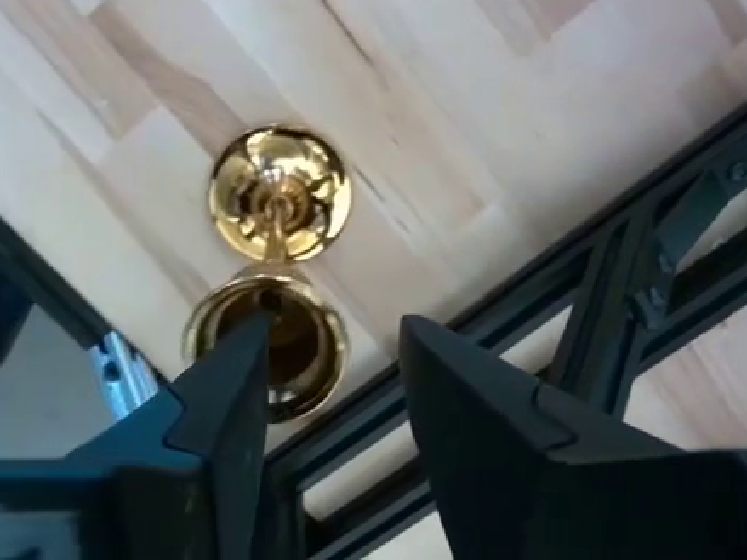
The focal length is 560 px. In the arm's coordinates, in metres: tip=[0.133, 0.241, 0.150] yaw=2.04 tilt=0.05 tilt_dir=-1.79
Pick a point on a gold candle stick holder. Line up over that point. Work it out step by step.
Gold candle stick holder: at (281, 194)
Where the gripper would land: (330, 185)
Error right in the image ≈ -0.022 m
Error up in the image ≈ -0.004 m
Image right, in the arm's axes = (cos(yaw), sin(yaw)) = (cos(2.04), sin(2.04)) = (-0.452, 0.892)
Image up, in the arm's axes = (-sin(yaw), cos(yaw)) = (-0.892, -0.452)
Move = error right · image right + error up · image up = -0.022 · (-0.452, 0.892) + (-0.004) · (-0.892, -0.452) = (0.014, -0.018) m
New position = tip + move = (0.133, 0.241) + (0.014, -0.018) = (0.147, 0.223) m
Distance to move = √(0.014² + (-0.018)²) = 0.023 m
Lined up already (within 0.02 m)? 0.023 ≥ 0.02, so no
